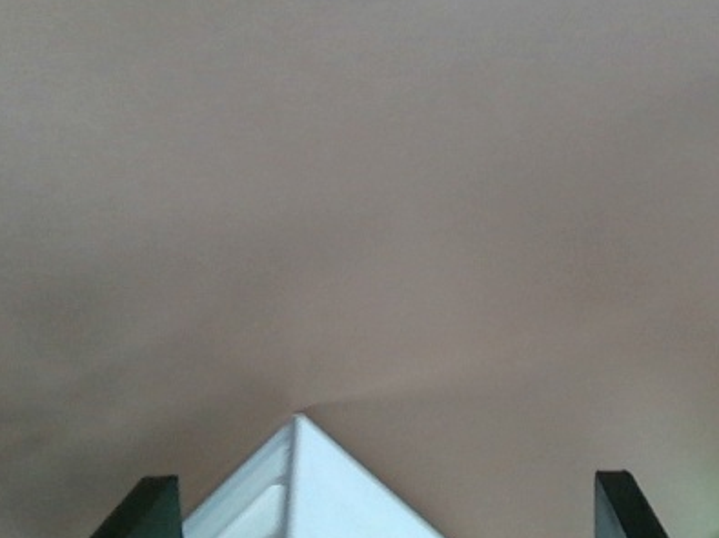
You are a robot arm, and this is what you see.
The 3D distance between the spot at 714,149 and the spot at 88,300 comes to 19.5 inches.
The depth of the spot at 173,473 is 23.2 inches.
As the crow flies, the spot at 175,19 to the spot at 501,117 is 9.5 inches.
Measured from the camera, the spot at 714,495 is 24.3 inches away.
